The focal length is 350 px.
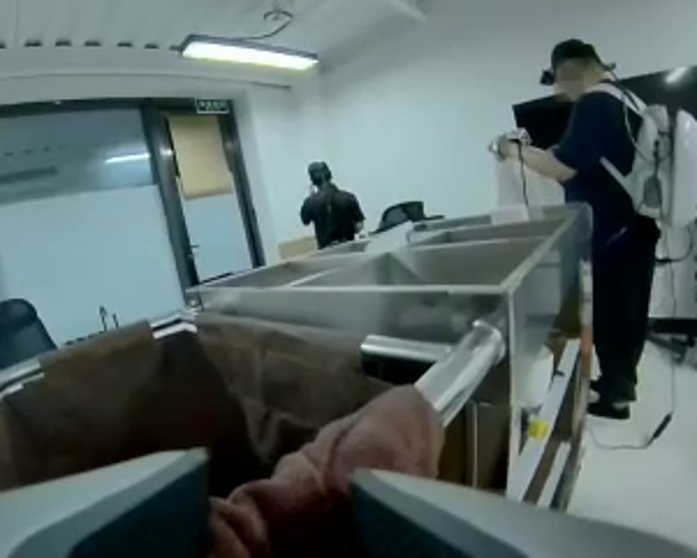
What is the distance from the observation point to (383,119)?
3237 millimetres

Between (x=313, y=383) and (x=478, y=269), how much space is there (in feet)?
0.841

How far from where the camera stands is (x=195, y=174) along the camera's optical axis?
3.117 m

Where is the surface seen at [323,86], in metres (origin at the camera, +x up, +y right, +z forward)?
(2.026, -0.211, 3.431)

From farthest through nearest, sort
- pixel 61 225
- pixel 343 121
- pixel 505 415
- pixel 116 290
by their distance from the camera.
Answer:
pixel 343 121
pixel 116 290
pixel 61 225
pixel 505 415

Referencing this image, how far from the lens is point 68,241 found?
2300mm

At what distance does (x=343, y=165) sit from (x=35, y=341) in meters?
3.109

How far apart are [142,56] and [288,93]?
157.5 cm

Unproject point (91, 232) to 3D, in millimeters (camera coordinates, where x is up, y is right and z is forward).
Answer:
(414, -2157, 2445)

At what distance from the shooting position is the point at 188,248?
10.119ft

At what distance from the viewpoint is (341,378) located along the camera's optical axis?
259mm

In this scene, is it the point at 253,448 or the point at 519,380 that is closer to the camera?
the point at 519,380

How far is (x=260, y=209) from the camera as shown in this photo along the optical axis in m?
3.494

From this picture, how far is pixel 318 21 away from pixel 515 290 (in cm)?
339.7

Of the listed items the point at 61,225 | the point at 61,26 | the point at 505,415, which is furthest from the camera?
the point at 61,225

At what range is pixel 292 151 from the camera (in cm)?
353.4

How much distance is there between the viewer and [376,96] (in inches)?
126.08

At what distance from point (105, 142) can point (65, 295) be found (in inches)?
55.81

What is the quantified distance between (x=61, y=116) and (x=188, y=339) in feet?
10.438

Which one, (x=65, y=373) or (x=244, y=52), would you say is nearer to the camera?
(x=65, y=373)

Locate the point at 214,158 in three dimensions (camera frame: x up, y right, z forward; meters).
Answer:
(1.241, -1.326, 3.252)

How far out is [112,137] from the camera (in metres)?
2.560

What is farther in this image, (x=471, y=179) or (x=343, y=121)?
(x=343, y=121)
